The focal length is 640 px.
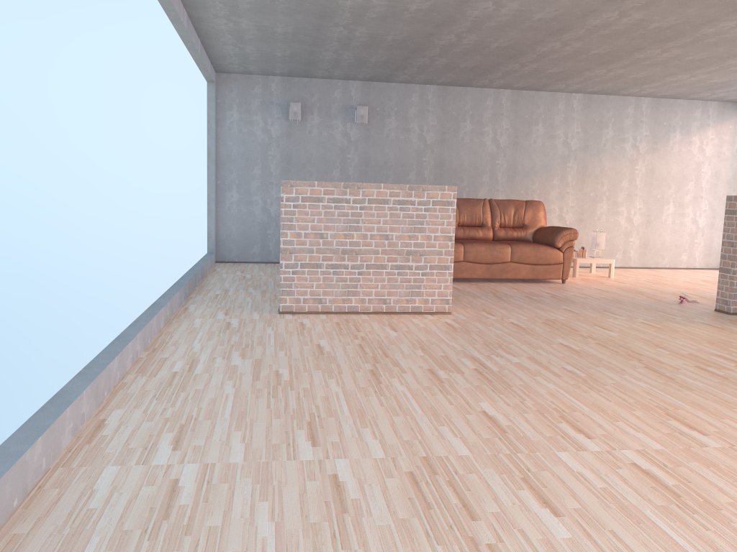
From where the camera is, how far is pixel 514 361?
383 centimetres

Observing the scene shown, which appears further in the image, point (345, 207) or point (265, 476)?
point (345, 207)

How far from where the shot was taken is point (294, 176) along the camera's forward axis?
8558 mm

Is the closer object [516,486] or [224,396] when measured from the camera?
[516,486]

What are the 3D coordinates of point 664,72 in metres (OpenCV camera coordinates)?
(3.41, -2.35, 7.35)

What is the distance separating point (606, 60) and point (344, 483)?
6.14 meters

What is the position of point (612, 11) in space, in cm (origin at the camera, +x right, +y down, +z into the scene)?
(194, -210, 508)

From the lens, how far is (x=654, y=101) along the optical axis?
30.1ft

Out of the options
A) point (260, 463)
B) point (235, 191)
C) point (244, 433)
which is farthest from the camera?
point (235, 191)

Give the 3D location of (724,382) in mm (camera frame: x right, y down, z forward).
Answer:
(1962, 585, 3518)

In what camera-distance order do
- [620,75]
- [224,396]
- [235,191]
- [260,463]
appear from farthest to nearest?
[235,191], [620,75], [224,396], [260,463]

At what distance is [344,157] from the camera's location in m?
8.62

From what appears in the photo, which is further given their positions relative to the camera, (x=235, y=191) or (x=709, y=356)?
(x=235, y=191)

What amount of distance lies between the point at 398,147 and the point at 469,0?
3846mm

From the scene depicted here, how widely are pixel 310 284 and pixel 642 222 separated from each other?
20.5 ft

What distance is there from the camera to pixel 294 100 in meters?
8.26

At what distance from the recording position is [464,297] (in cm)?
624

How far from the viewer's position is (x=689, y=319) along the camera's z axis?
5.40 m

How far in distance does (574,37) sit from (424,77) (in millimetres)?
2582

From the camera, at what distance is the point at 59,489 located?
2042mm

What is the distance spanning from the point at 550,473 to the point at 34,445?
1746 millimetres

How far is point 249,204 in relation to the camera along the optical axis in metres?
8.52

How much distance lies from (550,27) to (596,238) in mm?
3454
